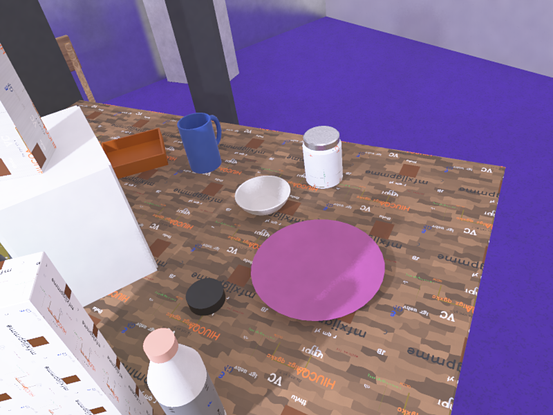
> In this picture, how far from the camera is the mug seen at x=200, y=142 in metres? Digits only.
0.879
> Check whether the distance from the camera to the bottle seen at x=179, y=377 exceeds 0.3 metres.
yes
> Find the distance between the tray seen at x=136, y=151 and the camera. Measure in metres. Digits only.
1.027
